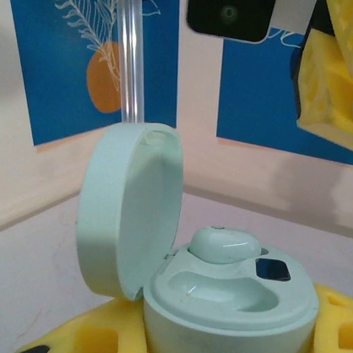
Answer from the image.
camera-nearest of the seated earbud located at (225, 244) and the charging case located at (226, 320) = the charging case
